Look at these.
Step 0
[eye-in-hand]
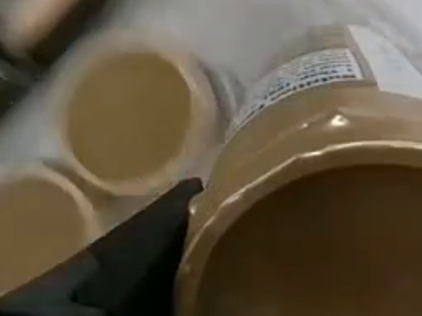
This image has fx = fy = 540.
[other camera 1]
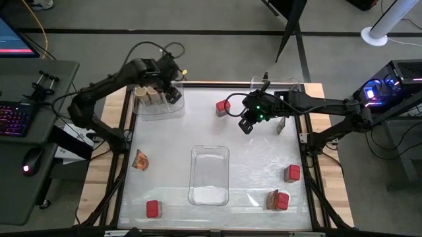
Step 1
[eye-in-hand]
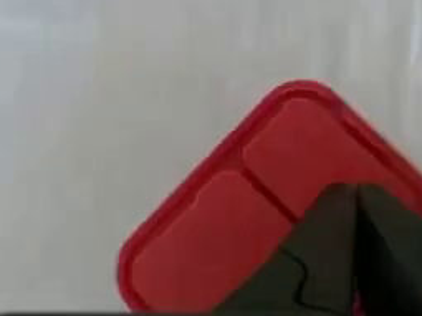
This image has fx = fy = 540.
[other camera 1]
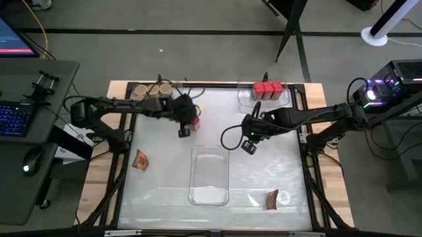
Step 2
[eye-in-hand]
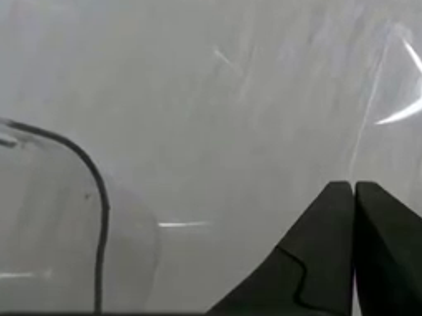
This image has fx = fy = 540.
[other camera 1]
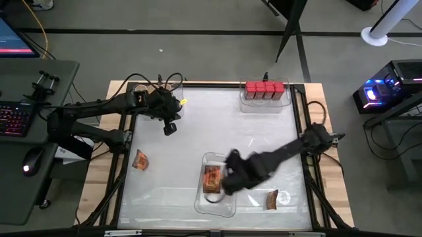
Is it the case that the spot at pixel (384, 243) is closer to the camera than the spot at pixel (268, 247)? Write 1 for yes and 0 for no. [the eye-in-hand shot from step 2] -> 1
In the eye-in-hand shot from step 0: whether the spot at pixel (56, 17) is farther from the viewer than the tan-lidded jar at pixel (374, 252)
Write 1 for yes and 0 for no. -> 1
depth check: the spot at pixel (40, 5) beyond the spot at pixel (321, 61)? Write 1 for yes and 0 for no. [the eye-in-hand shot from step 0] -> 1
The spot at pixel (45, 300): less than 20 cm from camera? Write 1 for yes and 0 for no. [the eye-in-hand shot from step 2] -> 0
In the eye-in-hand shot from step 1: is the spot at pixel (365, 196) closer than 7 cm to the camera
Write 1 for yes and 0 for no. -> 0
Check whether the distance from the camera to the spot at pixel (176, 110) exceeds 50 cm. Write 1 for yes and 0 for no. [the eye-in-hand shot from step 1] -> 0
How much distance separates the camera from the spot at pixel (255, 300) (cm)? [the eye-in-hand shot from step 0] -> It's 8.4 cm away.
